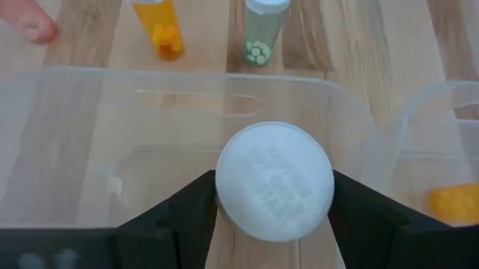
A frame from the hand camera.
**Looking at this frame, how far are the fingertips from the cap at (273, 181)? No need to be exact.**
Distance is 1 inch.

